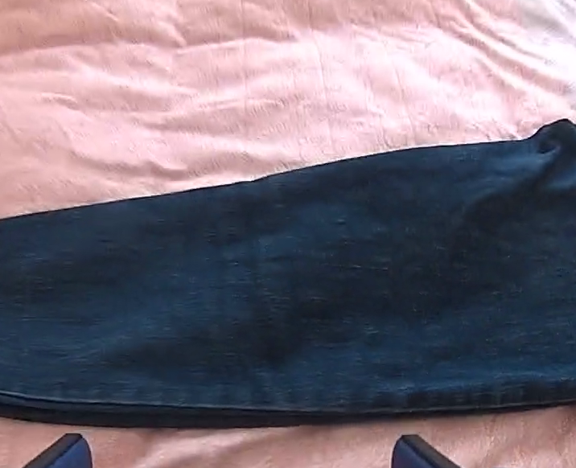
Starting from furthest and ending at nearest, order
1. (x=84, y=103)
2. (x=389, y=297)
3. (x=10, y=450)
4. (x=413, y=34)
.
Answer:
(x=413, y=34) > (x=84, y=103) > (x=389, y=297) > (x=10, y=450)

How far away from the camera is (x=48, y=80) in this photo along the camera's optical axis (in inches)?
20.54

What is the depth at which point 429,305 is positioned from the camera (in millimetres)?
416

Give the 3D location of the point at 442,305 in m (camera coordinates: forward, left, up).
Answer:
(0.417, -0.111, -0.049)

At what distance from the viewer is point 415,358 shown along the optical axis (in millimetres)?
394

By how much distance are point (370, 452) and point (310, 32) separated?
1.352 ft

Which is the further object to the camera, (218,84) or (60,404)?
(218,84)

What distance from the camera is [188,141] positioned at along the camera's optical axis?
1.598 ft

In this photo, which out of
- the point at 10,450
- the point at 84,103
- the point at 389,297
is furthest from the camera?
the point at 84,103

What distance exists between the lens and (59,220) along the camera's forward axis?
42.7 cm

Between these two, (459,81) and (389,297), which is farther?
(459,81)

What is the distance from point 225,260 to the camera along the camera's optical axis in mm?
417

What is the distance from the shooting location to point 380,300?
414 millimetres

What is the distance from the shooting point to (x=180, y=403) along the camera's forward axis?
0.355 meters

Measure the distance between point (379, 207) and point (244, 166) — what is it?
110 mm

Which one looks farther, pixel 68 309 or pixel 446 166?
pixel 446 166

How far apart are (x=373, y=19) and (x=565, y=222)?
0.295 m

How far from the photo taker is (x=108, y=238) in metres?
0.423

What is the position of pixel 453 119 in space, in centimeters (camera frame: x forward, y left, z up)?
(51.2, -14.7, 10.3)

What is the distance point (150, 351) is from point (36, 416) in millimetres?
87

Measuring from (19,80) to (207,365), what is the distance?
0.345m

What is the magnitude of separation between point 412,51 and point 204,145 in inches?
9.57

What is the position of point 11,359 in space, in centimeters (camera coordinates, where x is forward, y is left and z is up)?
(36.3, 18.4, -8.2)
